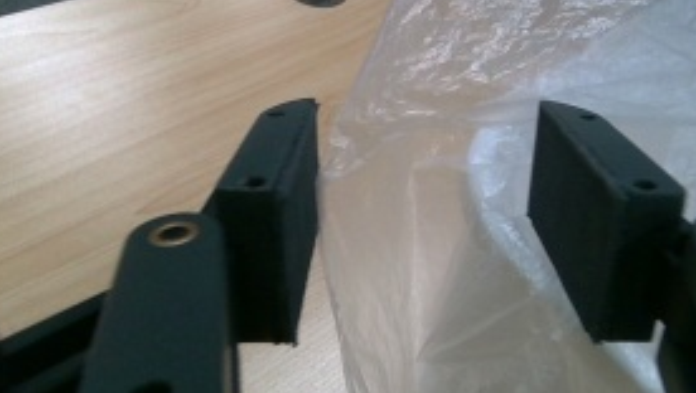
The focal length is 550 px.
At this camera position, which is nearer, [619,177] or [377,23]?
[619,177]

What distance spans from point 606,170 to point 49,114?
333 mm

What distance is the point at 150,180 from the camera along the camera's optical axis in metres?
0.306

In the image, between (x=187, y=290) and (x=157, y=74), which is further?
(x=157, y=74)

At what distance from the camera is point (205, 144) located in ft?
1.074

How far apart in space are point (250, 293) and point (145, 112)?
0.286 metres

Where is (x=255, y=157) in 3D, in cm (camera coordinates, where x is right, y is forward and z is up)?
(-1.4, 8.8, 0.6)

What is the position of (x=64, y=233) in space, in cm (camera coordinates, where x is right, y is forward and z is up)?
(-13.8, 28.0, -1.7)

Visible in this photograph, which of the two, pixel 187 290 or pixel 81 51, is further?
pixel 81 51

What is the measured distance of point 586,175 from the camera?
83 millimetres

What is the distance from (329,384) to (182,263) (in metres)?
0.188

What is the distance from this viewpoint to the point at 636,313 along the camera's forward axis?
0.079 metres

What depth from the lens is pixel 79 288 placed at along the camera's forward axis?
0.261 m

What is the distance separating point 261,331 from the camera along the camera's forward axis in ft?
0.288

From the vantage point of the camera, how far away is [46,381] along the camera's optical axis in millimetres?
68

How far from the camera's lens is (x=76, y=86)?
0.349 meters

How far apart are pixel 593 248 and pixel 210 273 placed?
55 millimetres

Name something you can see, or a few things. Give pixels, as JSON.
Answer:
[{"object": "bag", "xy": [619, 49]}]
